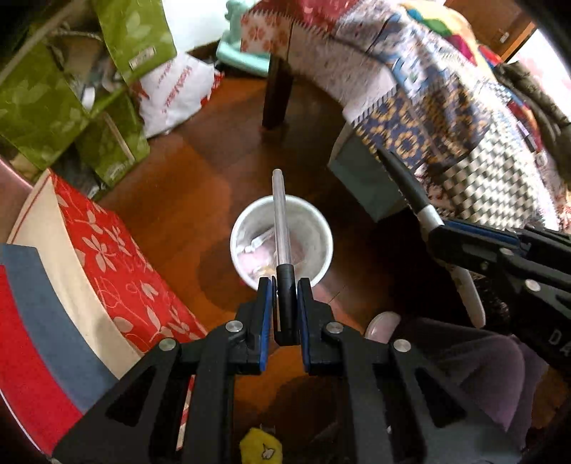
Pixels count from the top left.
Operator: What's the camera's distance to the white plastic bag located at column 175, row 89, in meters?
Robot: 0.509 meters
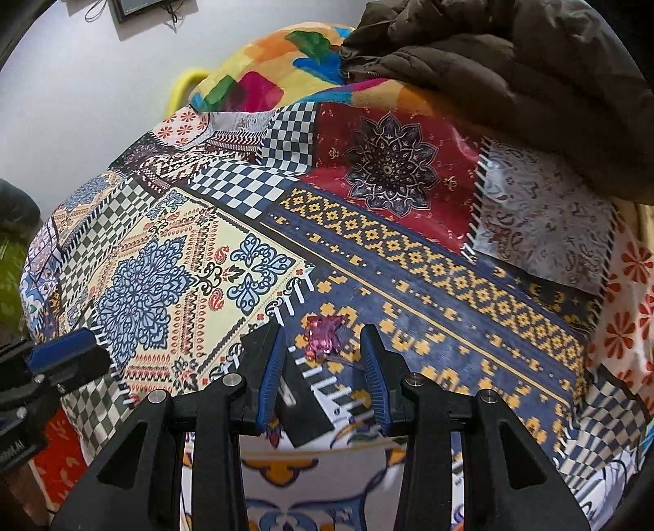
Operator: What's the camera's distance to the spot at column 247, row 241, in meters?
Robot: 0.190 meters
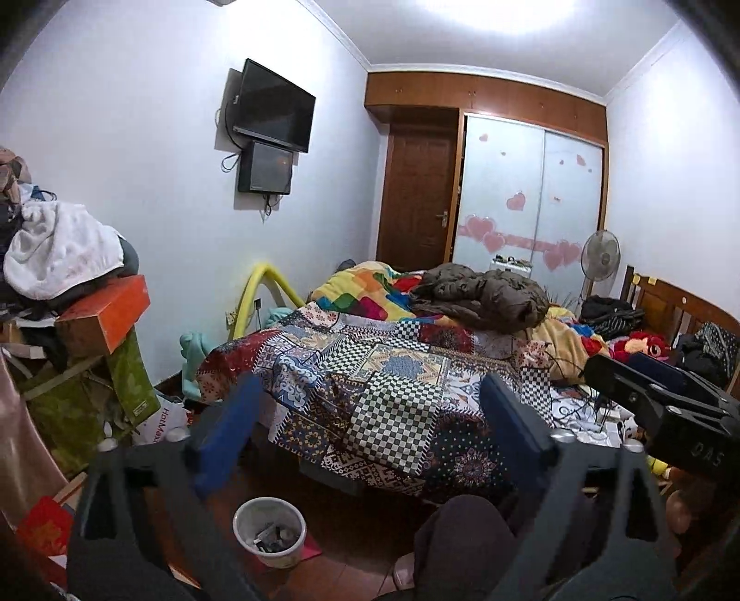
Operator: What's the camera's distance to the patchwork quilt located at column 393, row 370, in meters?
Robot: 0.773 meters
